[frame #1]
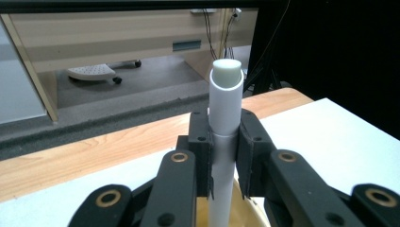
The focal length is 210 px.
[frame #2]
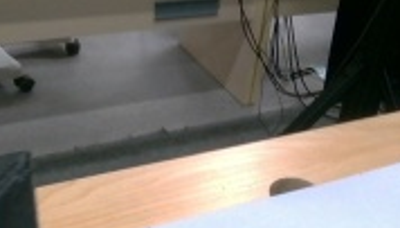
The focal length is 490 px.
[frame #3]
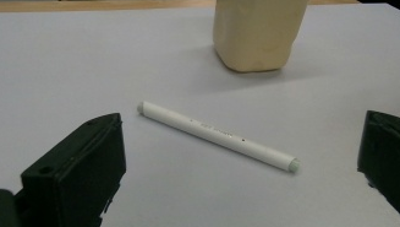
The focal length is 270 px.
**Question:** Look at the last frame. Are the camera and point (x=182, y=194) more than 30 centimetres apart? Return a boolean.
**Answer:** False

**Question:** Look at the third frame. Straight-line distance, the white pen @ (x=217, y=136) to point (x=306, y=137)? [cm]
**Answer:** 8.6 centimetres.

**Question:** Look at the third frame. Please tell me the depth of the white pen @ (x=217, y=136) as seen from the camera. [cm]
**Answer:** 22.6 centimetres.

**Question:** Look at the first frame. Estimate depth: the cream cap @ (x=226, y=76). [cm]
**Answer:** 8.3 centimetres.

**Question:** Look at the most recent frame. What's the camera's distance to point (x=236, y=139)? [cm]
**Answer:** 22.3 centimetres.

